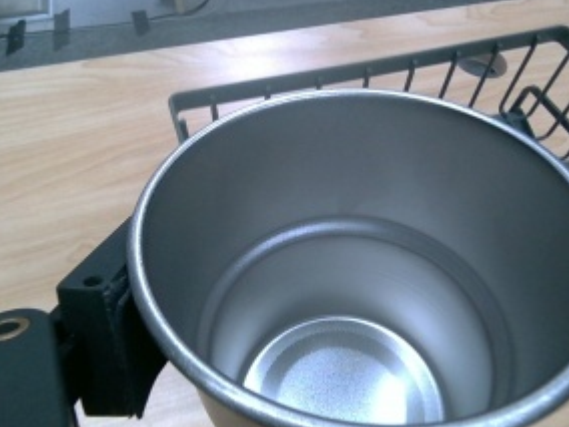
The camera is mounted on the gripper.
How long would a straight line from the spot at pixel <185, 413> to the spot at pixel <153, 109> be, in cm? 23.1 cm
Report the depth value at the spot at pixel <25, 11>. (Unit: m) 1.547 m
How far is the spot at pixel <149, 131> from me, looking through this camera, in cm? 33.8 cm
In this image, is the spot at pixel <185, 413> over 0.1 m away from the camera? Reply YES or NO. YES
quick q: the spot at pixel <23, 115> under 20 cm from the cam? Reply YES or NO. NO
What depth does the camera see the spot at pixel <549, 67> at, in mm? 396 mm
